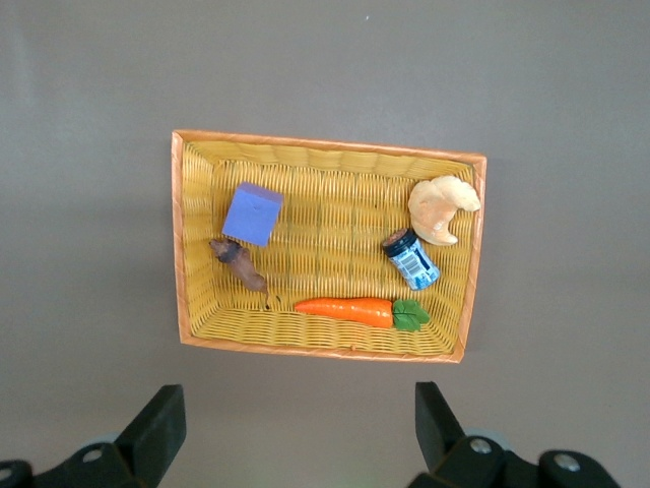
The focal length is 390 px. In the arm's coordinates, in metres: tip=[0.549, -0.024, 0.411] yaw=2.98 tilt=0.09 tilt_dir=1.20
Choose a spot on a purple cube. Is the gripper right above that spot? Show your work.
Purple cube: pixel (254, 210)
Where the gripper would land: (322, 230)
Offset right in the image ≈ -0.083 m
Offset up in the image ≈ 0.036 m
Image right, in the arm's axes = (cos(yaw), sin(yaw)) = (cos(2.98), sin(2.98)) = (-0.987, 0.161)
Image up, in the arm's axes = (-sin(yaw), cos(yaw)) = (-0.161, -0.987)
Move = offset right × image right + offset up × image up = -0.083 × (-0.987, 0.161) + 0.036 × (-0.161, -0.987) = (0.076, -0.049) m
Goal = tip + move = (0.549, -0.024) + (0.076, -0.049) = (0.625, -0.073) m
Length of the move = √(0.076² + (-0.049)²) = 0.090 m
Lined up (within 0.02 m)? 0.090 ≥ 0.02, so no
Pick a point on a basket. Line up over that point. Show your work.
Basket: pixel (346, 190)
Where the gripper would land: (322, 230)
Offset right in the image ≈ 0.036 m
Offset up in the image ≈ 0.055 m
Image right, in the arm's axes = (cos(yaw), sin(yaw)) = (cos(2.98), sin(2.98)) = (-0.987, 0.161)
Image up, in the arm's axes = (-sin(yaw), cos(yaw)) = (-0.161, -0.987)
Move = offset right × image right + offset up × image up = 0.036 × (-0.987, 0.161) + 0.055 × (-0.161, -0.987) = (-0.044, -0.048) m
Goal = tip + move = (0.549, -0.024) + (-0.044, -0.048) = (0.505, -0.072) m
Length of the move = √((-0.044)² + (-0.048)²) = 0.065 m
Already lined up (within 0.02 m)? 0.065 ≥ 0.02, so no
